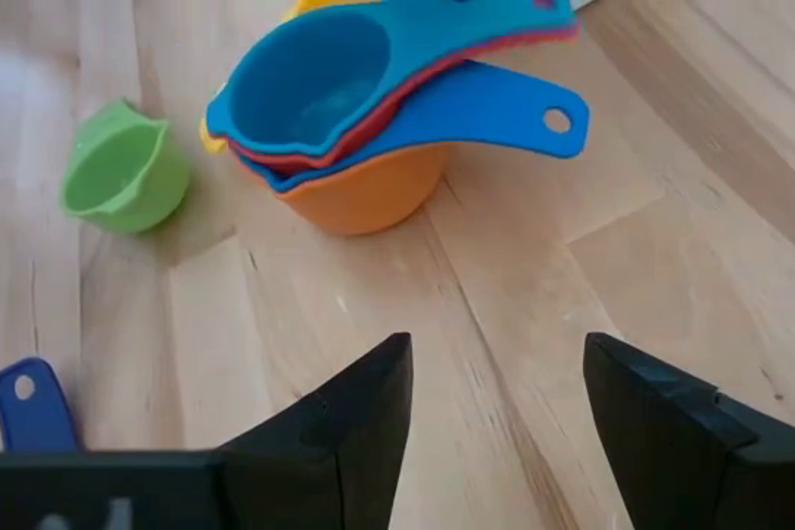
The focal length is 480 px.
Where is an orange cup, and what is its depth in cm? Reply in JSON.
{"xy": [357, 200], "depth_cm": 19.2}
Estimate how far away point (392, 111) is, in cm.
17.2
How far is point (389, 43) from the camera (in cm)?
17.7
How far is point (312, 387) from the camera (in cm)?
20.1
